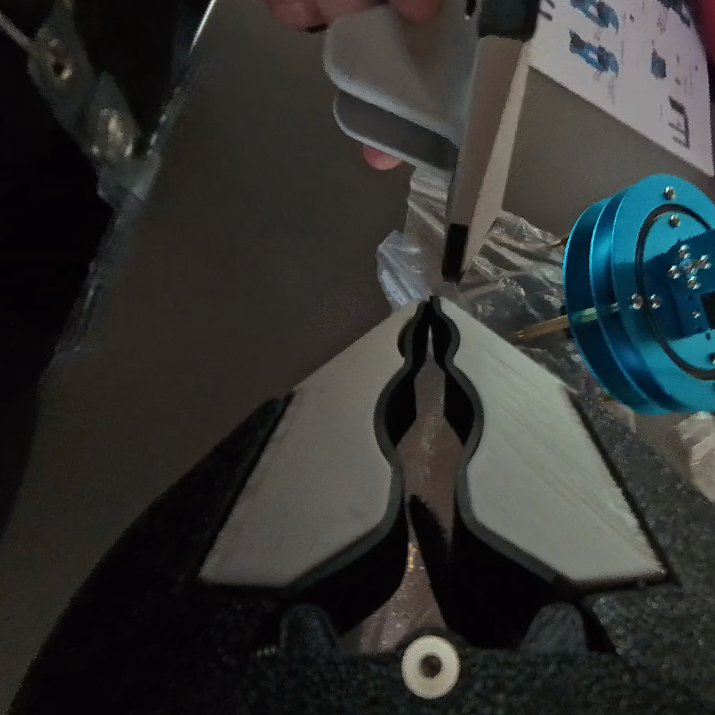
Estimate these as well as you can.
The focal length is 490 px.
Point [46, 137] appears at a camera distance of 15.6 cm.
Relative to the camera, point [710, 380] sits at a depth of 21.2 cm.
Measured from the camera, point [127, 711] is 5.6 cm away.
From the look of it, point [713, 109] is 39.6 cm from the camera.
Between point [38, 27] and point [326, 403], the one that lies farther from the camera is point [38, 27].
Seen from the camera, point [482, 28] lies at a depth of 12.7 cm.
The estimated distance from point [46, 137] to point [710, 380] is 27.3 cm.
